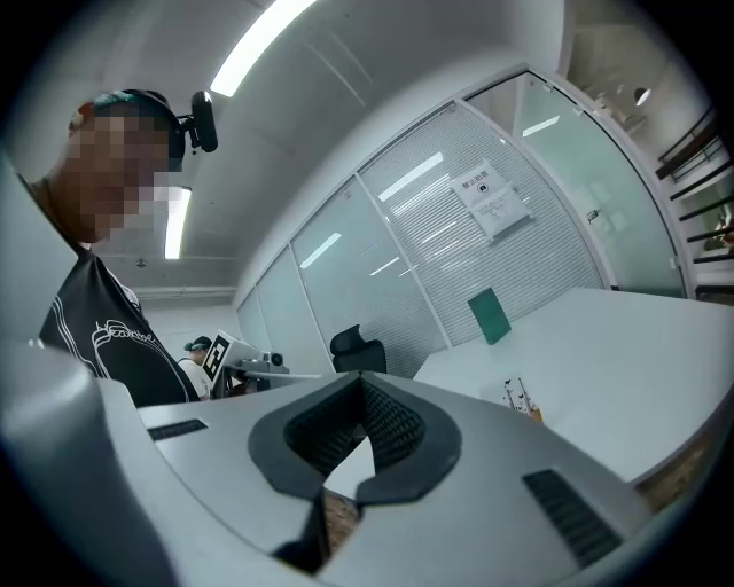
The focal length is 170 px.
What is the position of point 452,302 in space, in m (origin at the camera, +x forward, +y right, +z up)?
(1.059, 0.574, -0.083)

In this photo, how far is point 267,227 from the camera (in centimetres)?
233.6

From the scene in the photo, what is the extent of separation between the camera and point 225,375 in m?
0.152

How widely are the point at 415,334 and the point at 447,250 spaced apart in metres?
0.624

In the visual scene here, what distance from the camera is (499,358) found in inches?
22.83

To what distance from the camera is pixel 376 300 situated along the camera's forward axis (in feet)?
4.480

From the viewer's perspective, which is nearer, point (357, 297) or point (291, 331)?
point (357, 297)

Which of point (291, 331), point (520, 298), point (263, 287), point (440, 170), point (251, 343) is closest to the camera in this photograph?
point (520, 298)

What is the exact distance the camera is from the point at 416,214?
117.2 centimetres

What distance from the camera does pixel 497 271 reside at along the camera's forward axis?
0.905 m

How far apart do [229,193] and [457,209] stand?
3134mm

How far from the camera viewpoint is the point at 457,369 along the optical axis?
710 mm

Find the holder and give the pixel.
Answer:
[522,397]

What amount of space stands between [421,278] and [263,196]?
2.908m

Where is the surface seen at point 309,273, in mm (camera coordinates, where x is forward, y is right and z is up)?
(1802, -600, 173)

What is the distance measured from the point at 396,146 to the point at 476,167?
0.718 meters

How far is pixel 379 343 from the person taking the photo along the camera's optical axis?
1109mm

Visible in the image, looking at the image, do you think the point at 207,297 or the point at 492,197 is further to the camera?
the point at 207,297
